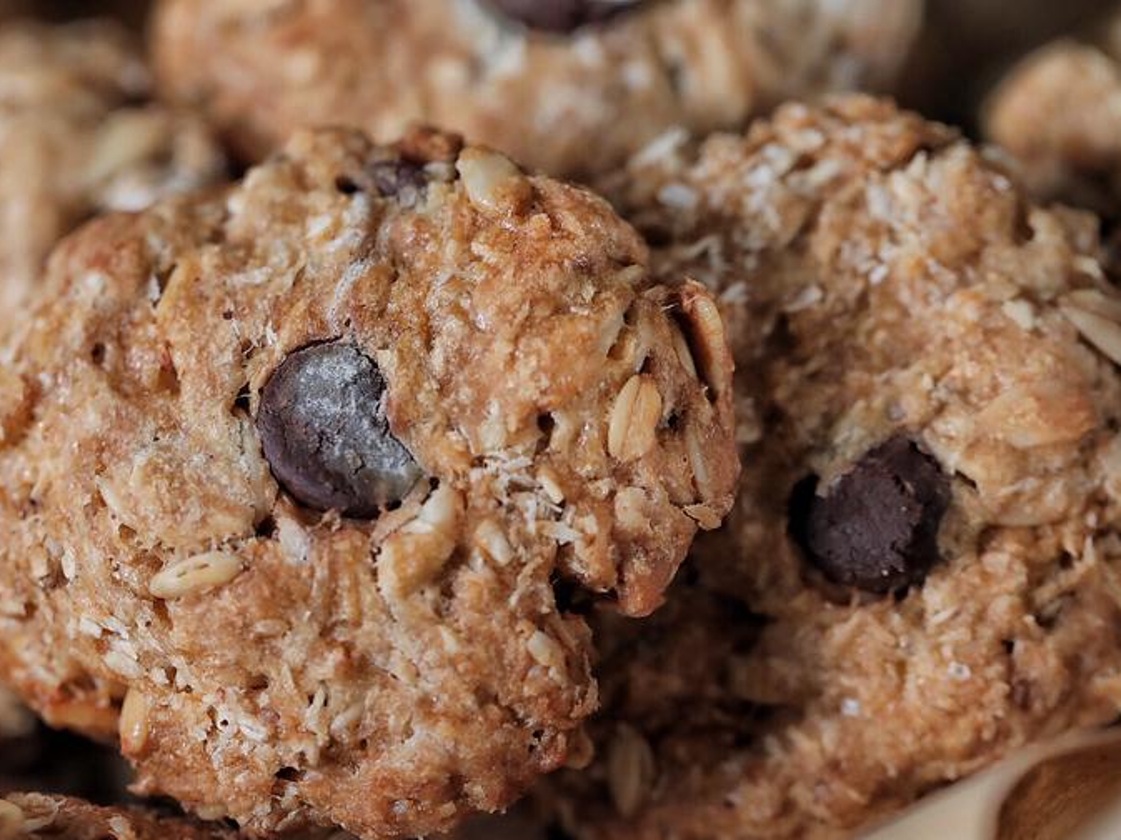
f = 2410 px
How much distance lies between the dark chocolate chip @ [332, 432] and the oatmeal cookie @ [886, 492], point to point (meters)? 0.041 m
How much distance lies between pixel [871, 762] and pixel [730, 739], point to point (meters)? 0.012 m
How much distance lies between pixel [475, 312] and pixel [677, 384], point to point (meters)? 0.015 m
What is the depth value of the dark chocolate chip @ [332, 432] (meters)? 0.166 m
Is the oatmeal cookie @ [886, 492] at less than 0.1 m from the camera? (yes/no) No
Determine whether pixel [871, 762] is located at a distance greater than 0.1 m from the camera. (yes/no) Yes
